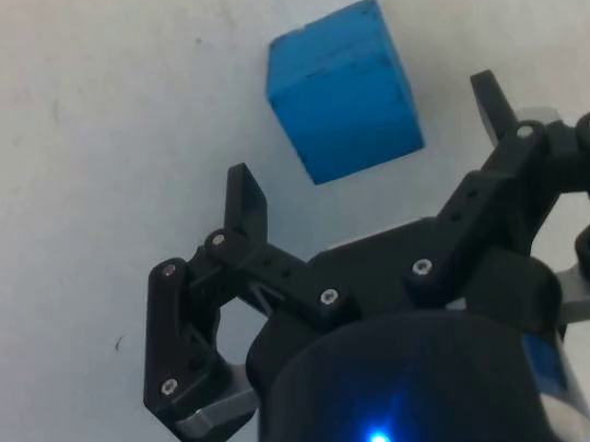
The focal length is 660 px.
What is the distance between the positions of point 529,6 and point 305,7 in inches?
3.72

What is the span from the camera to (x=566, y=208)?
35.6 centimetres

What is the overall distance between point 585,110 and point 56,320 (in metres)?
0.324

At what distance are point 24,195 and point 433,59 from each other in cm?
22.0

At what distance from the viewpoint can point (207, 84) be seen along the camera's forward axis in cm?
31.0

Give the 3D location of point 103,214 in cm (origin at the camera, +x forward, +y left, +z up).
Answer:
(36.1, 10.4, 0.4)

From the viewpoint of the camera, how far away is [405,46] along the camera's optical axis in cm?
29.8

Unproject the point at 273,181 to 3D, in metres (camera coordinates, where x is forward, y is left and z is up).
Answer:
(0.345, 0.011, 0.021)

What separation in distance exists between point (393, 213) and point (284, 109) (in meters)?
0.120

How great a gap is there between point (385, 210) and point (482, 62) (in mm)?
92

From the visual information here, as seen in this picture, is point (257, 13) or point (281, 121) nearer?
point (281, 121)

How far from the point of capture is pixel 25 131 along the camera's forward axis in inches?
12.87

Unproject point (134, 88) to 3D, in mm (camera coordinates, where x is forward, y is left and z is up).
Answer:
(312, 75, 62)

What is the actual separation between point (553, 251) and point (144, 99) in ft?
0.770

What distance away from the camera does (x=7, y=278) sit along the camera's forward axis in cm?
39.3

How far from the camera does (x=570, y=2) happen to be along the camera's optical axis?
286mm

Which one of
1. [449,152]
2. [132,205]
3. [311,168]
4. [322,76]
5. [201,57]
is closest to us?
[322,76]

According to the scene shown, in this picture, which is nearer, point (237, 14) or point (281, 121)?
point (281, 121)

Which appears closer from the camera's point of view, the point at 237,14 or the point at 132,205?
the point at 237,14

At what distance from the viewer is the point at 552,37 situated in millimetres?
295

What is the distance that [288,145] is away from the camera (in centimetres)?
33.1

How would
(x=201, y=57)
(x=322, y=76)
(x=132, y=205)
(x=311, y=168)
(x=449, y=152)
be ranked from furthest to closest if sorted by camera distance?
1. (x=132, y=205)
2. (x=449, y=152)
3. (x=201, y=57)
4. (x=311, y=168)
5. (x=322, y=76)

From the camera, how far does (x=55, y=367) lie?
0.447m
